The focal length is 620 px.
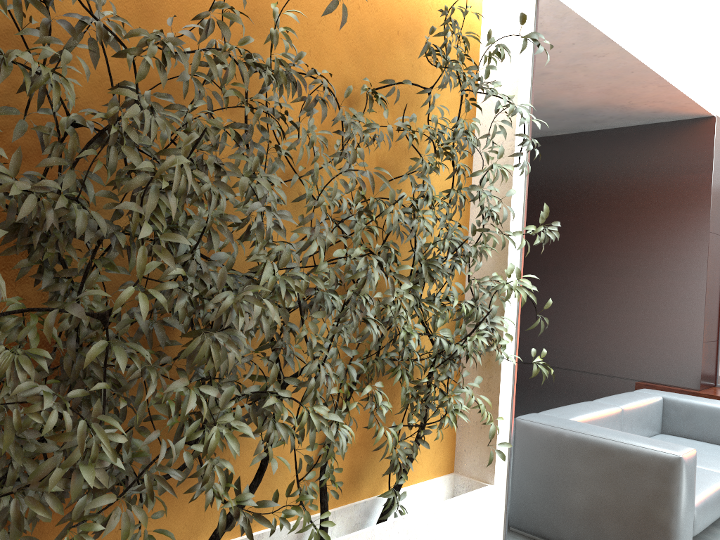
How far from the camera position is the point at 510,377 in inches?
127

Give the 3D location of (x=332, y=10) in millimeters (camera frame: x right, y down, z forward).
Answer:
(-95, -885, 2129)

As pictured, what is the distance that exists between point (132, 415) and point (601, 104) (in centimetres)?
470

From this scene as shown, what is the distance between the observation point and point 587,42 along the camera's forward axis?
400 centimetres

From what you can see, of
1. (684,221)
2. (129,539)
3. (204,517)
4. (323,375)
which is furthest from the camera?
(684,221)

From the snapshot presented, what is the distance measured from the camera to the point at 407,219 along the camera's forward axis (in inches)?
102

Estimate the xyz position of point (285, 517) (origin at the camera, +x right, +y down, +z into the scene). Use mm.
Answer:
(-263, 868, 2191)

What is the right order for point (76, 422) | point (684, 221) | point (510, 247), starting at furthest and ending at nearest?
point (684, 221), point (510, 247), point (76, 422)

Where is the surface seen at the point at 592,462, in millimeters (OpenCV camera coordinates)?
(1213, 1004, 3256)

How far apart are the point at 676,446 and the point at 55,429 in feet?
9.26

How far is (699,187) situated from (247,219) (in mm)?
4820

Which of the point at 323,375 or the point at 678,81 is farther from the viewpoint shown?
the point at 678,81

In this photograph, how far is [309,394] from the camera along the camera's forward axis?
2162 mm

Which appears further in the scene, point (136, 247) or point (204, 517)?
point (204, 517)

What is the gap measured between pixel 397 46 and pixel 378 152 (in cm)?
51

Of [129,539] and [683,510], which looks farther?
[683,510]

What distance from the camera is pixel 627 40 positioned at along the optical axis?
13.4ft

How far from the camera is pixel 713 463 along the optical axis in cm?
389

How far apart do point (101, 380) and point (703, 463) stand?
12.1 feet

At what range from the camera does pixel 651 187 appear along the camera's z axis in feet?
19.0

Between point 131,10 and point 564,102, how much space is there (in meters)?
4.19

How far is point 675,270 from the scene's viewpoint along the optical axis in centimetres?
560

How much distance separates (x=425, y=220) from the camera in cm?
270
